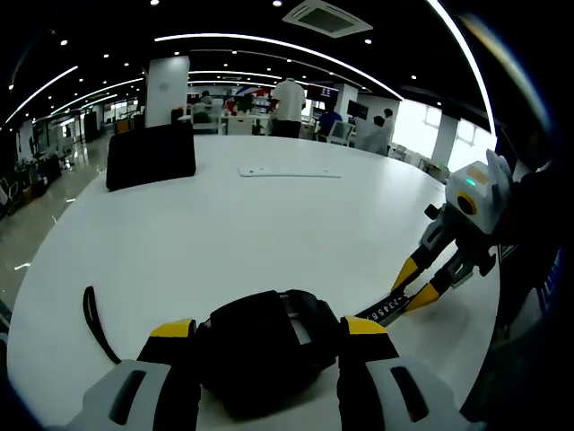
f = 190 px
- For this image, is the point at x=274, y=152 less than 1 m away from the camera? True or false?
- true
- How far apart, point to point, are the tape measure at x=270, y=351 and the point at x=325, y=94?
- 3.76 m
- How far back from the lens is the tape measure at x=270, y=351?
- 0.07 m
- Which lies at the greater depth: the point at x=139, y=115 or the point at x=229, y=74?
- the point at x=229, y=74
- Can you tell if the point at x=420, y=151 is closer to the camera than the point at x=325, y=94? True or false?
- false
